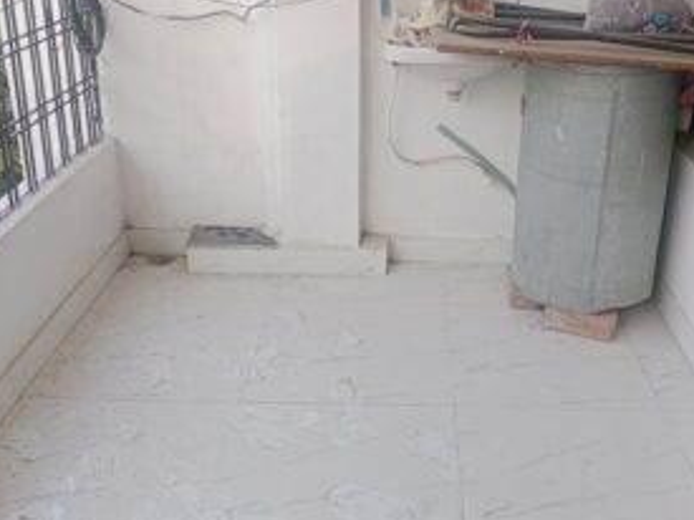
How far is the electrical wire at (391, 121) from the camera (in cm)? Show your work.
Endpoints: (393, 64), (476, 167)
Physical span: about 46.8 cm
Span in pixels = sqrt((476 - 393)^2 + (167 - 64)^2) = 132 px
Focal length: about 760 px
Depth = focal length * physical span / span in pixels = 760 * 46.8 / 132 = 269.5 cm
